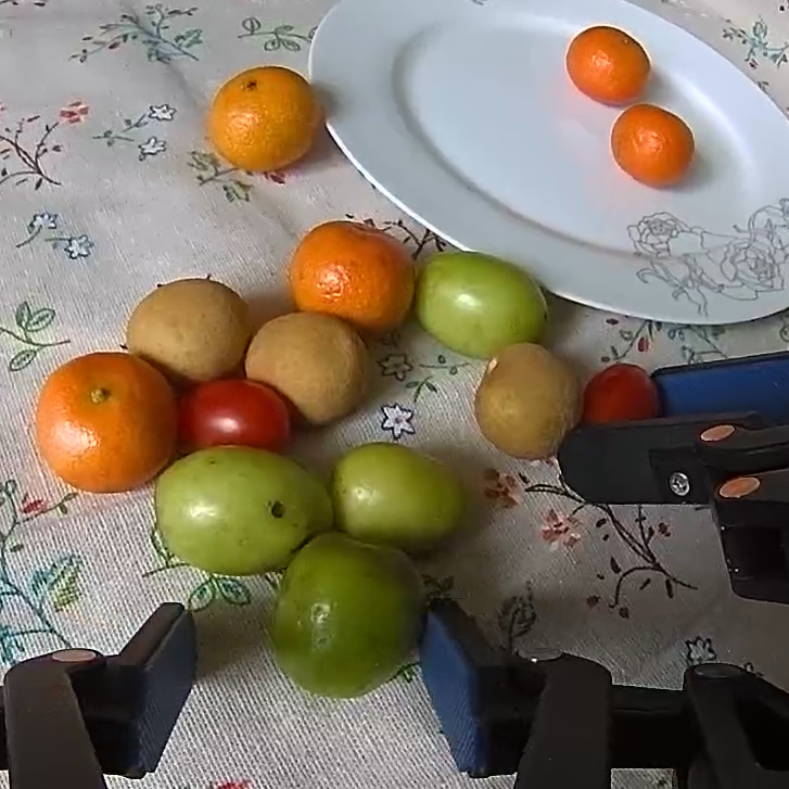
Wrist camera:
the light green fruit located at <237, 510> aperture needed ... 3.5 cm.
farther item, the light green fruit located at <237, 510> vs the white plate located at <454, 103> ... The white plate.
